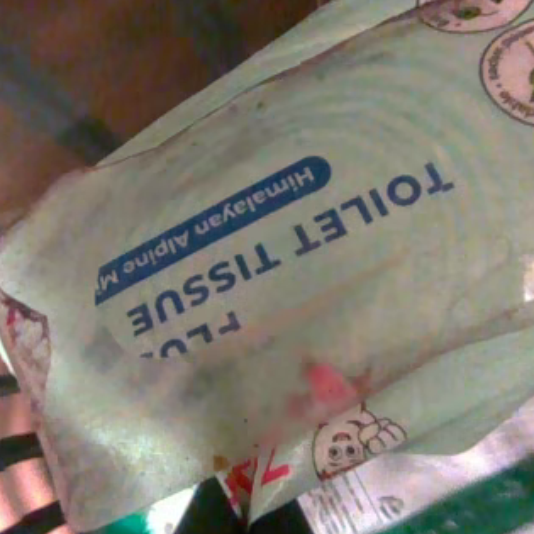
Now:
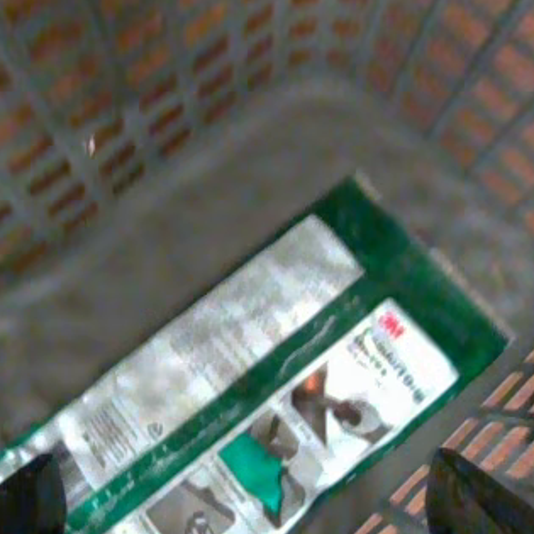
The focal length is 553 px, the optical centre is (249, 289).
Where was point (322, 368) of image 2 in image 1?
out of view
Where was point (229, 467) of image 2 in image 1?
out of view
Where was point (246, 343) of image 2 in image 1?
out of view
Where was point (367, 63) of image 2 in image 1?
out of view
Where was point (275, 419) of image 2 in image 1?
out of view
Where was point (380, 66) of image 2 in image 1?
out of view
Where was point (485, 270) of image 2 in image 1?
out of view
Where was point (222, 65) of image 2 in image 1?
out of view
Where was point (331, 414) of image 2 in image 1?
out of view
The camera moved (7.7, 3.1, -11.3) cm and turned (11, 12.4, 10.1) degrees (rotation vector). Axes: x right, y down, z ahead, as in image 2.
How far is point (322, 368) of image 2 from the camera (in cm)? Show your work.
Same point in image 1: out of view, so can't triangulate
Estimated depth ≈ 31.0 cm
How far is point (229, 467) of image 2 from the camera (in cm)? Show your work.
Same point in image 1: out of view, so can't triangulate
Estimated depth ≈ 29.3 cm
